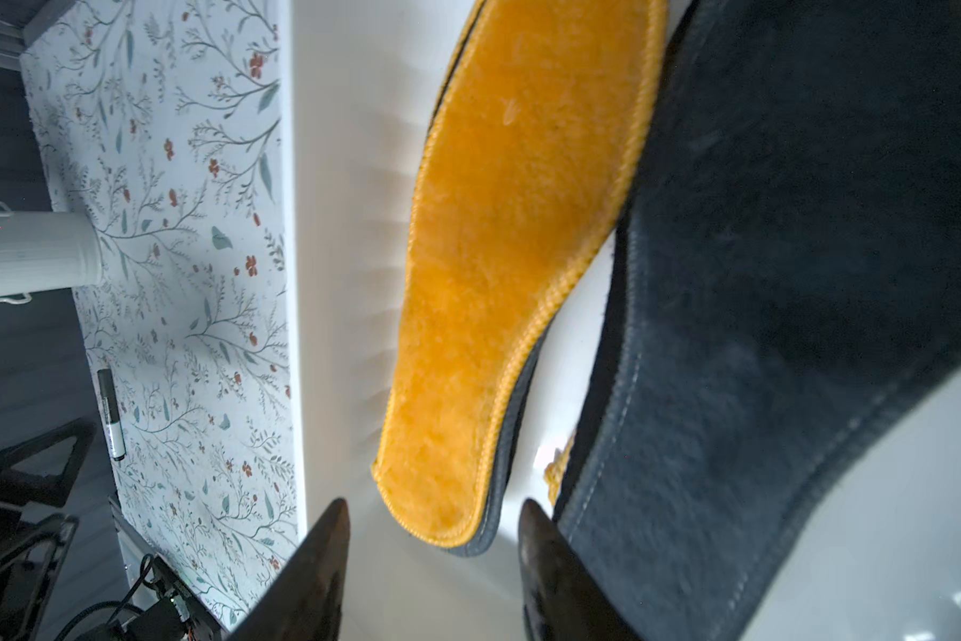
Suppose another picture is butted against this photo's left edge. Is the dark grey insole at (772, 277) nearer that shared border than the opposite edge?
no
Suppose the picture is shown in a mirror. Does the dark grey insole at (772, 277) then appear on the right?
no
